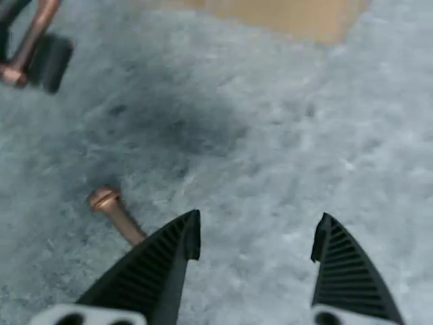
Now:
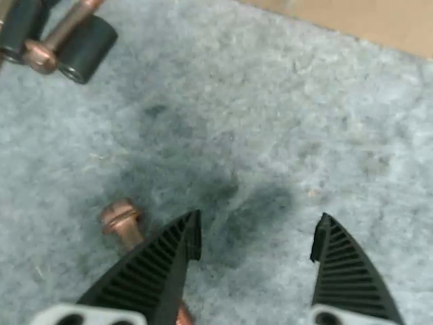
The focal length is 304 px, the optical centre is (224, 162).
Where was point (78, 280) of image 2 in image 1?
[80, 246]
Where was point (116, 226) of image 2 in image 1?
[101, 205]
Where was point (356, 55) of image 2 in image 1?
[276, 47]
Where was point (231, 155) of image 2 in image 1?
[183, 142]
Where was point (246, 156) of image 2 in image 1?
[194, 141]
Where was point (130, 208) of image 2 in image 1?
[110, 191]
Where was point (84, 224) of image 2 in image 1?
[76, 206]
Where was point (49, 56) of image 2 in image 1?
[19, 74]
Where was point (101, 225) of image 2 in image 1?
[89, 205]
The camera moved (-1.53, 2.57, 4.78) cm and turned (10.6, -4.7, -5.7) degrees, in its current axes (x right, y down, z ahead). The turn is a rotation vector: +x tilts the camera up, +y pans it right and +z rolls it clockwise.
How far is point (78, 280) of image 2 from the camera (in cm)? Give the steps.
Same point in image 1: (80, 246)
Lens distortion: small
Corrected for the turn = (80, 246) rotated by (-10.6, 4.7, 5.7) degrees = (91, 292)
Shift in x = 91 - 78 = 13 px
Pixels from centre = 91 - 224 = -133 px
Depth = (focal length * move right - pixels from centre * move ahead) / shift = (304 * (-1.53) - (-133) * 4.78) / 13 = (-465.12 - (-635.74)) / 13 = 170.62 / 13 = 13.1 cm
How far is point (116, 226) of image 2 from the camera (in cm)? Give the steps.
Same point in image 1: (101, 205)
Lens distortion: small
Corrected for the turn = (101, 205) rotated by (-10.6, 4.7, 5.7) degrees = (118, 251)
Shift in y = 251 - 226 = 25 px
Pixels from centre = 251 - 162 = 89 px
Depth = (focal length * move down - pixels from centre * move ahead) / shift = (304 * 2.57 - 89 * 4.78) / 25 = (781.28 - 425.42) / 25 = 355.86 / 25 = 14.2 cm
